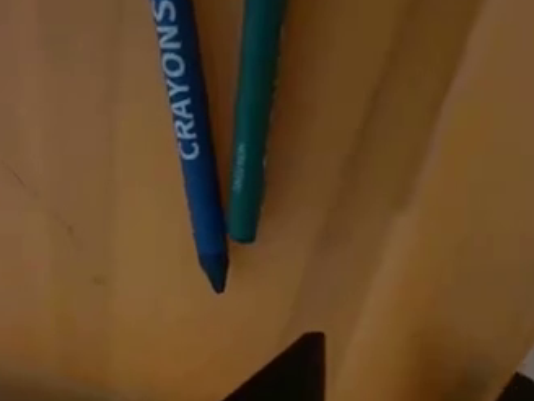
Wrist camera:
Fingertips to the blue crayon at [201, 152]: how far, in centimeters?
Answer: 6.0 cm
